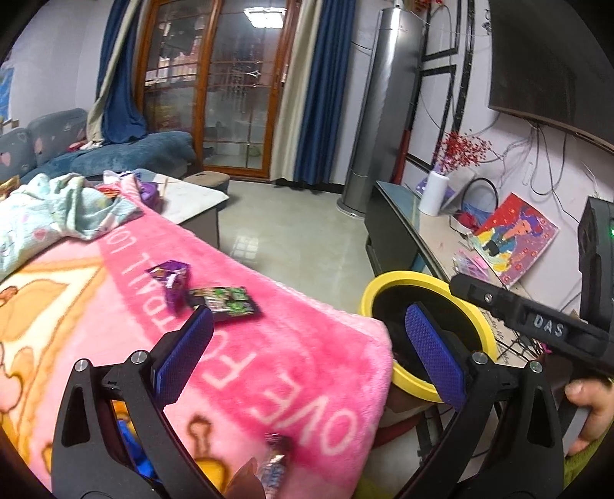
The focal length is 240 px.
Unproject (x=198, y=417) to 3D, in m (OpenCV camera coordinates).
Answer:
(-0.088, 0.141, 0.139)

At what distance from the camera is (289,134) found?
1837 millimetres

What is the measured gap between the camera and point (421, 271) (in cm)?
73.5

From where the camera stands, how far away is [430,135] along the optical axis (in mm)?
1353

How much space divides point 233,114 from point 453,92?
6.368 feet

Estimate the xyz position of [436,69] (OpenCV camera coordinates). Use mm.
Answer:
(940, -1261, 1158)

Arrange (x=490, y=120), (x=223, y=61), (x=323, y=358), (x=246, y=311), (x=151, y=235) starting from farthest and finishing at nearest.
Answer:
(x=223, y=61)
(x=490, y=120)
(x=151, y=235)
(x=246, y=311)
(x=323, y=358)

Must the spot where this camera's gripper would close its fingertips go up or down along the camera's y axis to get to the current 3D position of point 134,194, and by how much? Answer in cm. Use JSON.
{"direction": "up", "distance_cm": 17.4}

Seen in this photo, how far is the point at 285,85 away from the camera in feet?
5.160

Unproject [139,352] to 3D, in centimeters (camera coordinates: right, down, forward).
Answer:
(-6.1, 4.0, 6.4)

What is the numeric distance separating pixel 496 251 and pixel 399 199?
0.544m

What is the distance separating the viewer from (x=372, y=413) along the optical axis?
16.9cm

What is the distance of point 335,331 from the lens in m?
0.244

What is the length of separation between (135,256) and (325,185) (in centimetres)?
202.0

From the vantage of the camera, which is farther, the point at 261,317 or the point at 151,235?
the point at 151,235

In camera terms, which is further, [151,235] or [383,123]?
[383,123]

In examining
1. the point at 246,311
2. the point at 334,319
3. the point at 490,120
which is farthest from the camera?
the point at 490,120

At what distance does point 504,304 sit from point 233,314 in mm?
235

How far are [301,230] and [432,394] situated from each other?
1366mm

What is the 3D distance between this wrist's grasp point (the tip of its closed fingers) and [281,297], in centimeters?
15.1

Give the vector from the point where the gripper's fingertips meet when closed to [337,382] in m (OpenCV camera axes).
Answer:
(0.029, 0.093, 0.061)

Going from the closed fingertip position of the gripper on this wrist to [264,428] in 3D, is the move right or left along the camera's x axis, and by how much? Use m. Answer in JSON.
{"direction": "left", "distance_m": 0.033}

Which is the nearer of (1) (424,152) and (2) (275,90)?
(1) (424,152)

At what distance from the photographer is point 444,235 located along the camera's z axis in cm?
81.4

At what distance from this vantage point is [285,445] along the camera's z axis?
124 mm

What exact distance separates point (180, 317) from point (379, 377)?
0.217 m

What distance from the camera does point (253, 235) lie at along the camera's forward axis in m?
1.412
